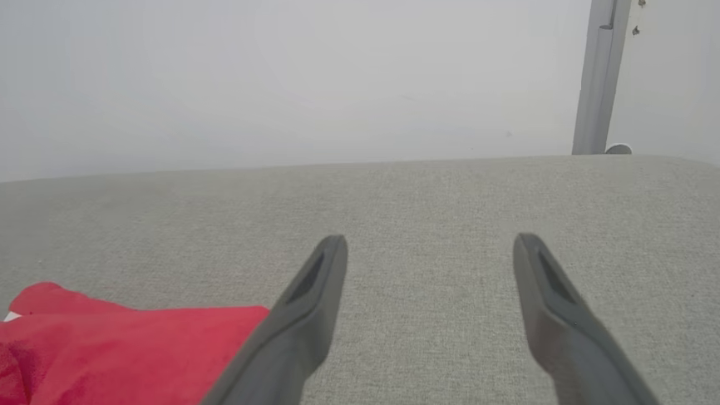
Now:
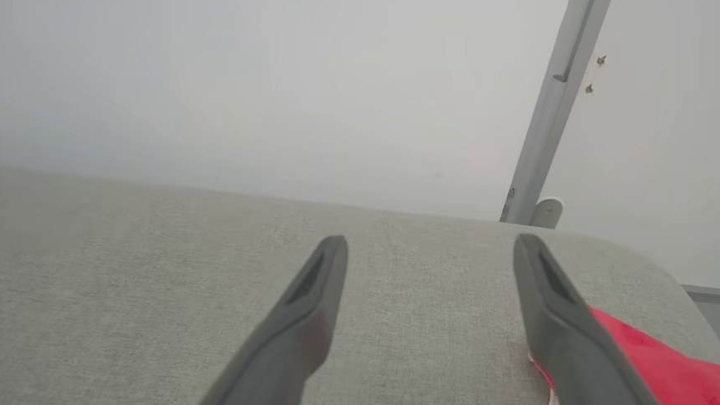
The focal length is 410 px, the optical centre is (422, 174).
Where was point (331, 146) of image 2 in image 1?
[410, 123]
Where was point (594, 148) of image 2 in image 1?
[652, 88]
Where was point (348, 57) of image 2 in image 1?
[414, 43]
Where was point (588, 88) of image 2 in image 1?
[634, 30]
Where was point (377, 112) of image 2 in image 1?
[445, 86]
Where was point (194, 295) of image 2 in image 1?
[330, 217]
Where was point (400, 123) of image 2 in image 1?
[465, 92]
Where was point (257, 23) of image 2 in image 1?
[339, 29]
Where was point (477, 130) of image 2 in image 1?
[535, 87]
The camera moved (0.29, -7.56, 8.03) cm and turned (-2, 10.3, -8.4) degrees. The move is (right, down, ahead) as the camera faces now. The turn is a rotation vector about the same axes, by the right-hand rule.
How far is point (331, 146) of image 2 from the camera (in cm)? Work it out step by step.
Match in image 1: (410, 123)
Lens distortion: small
Corrected for the turn = (410, 123) rotated by (2, -10.3, 8.4) degrees = (344, 101)
Disparity in y = 101 - 146 = -45 px
Pixels from centre = 101 - 174 = -73 px
Depth = (focal length × move down - pixels from centre × move ahead) / disparity = (410 × (-7.56) - (-73) × 8.03) / (-45) = (-3099.6 - (-586.19)) / (-45) = -2513.41 / (-45) = 55.9 cm
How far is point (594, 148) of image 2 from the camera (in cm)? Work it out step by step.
Match in image 1: (652, 88)
Lens distortion: small
Corrected for the turn = (652, 88) rotated by (2, -10.3, 8.4) degrees = (574, 107)
Disparity in y = 107 - 148 = -41 px
Pixels from centre = 107 - 174 = -67 px
Depth = (focal length × move down - pixels from centre × move ahead) / disparity = (410 × (-7.56) - (-67) × 8.03) / (-41) = (-3099.6 - (-538.01)) / (-41) = -2561.59 / (-41) = 62.5 cm
